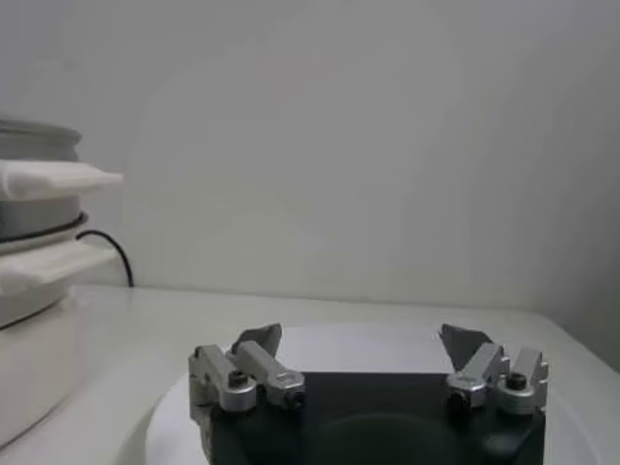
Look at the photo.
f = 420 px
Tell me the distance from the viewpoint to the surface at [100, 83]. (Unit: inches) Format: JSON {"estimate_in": 24.6}
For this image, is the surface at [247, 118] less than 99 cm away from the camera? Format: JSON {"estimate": true}
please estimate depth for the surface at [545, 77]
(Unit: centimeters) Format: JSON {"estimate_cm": 55.5}
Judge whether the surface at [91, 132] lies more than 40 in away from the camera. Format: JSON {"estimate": false}
